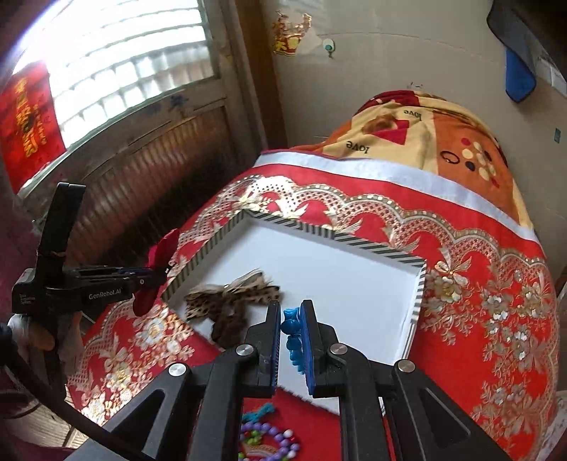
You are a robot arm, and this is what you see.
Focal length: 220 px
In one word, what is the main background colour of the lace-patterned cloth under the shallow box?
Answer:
Red
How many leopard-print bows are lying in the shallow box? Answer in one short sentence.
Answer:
There is one leopard-print bow in the box.
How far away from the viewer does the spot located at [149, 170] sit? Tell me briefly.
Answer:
0.449 m.
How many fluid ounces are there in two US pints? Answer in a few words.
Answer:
32 US fluid ounces
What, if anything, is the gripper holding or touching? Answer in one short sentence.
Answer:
The gripper is holding a blue coiled band between its fingertips.
